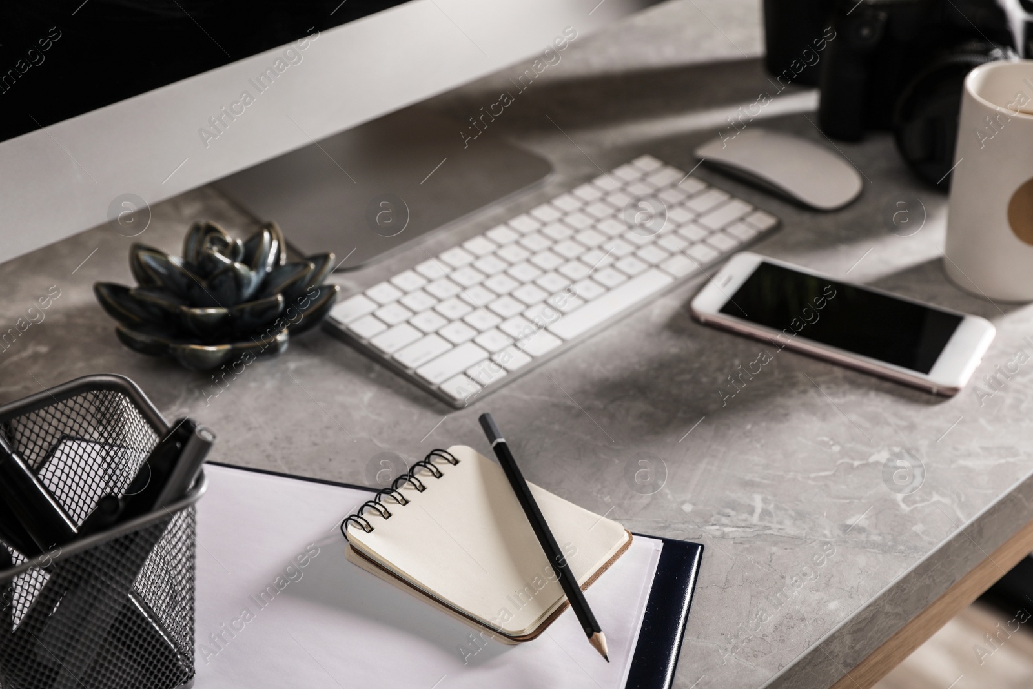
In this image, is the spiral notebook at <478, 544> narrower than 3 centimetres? No.
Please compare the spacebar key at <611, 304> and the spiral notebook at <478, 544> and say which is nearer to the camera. The spiral notebook.
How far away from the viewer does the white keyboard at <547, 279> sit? 73.0 centimetres.
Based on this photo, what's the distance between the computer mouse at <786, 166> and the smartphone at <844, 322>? 15.0 centimetres.
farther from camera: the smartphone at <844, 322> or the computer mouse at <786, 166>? The computer mouse.
